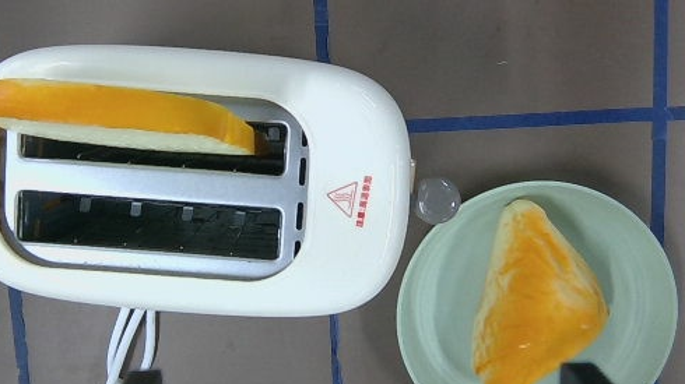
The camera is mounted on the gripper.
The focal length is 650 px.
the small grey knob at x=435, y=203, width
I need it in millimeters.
Approximately 24 mm.

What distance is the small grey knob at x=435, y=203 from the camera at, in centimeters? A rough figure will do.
Approximately 32 cm.

